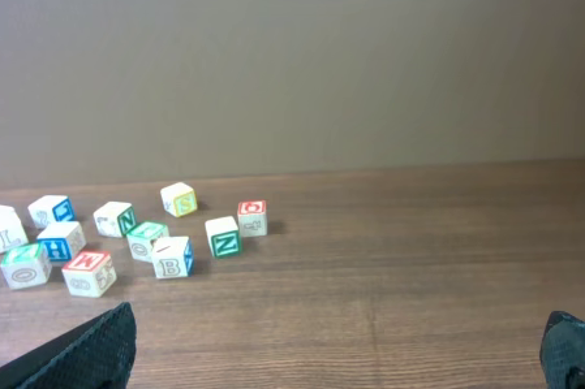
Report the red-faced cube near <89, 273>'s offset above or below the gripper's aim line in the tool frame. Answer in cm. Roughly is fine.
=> down: 17 centimetres
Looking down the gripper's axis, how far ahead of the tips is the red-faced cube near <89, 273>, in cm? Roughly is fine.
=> 24 centimetres
